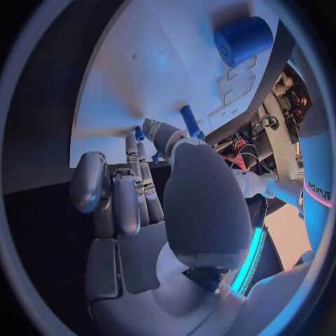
the spot at <222, 79> depth: 102 mm
farthest of the spot at <146, 65> and the blue peg at <189, 121>: The blue peg at <189, 121>
depth at the spot at <166, 107>: 123 mm
the spot at <178, 88> z distance from camera: 101 mm
the spot at <129, 103> z-depth: 91 mm
closer to camera (the spot at <138, 66> vs the spot at <143, 91>): The spot at <138, 66>
